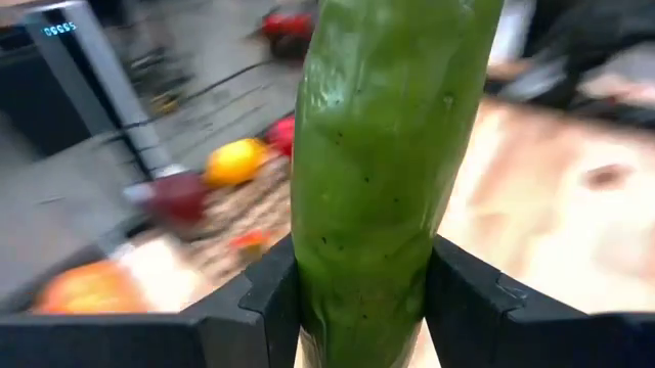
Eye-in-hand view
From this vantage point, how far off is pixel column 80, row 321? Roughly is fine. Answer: roughly 3 cm
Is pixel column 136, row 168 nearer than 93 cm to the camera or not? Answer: yes
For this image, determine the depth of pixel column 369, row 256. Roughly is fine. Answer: roughly 8 cm
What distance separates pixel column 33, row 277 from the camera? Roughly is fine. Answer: roughly 37 cm
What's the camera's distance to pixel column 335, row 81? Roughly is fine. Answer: roughly 7 cm
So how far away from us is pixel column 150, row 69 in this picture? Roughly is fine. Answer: roughly 324 cm
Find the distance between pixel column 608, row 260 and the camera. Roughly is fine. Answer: roughly 35 cm
